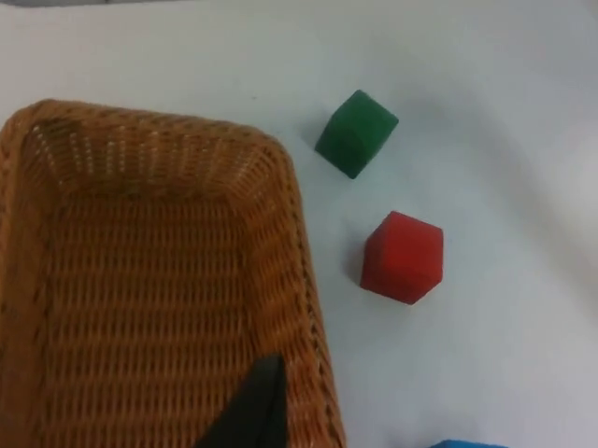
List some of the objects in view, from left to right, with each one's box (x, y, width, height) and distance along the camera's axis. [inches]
brown wicker basket: [0, 101, 345, 347], 16.1 in
green cube: [316, 91, 83, 88], 19.6 in
red cube: [361, 212, 82, 92], 17.2 in

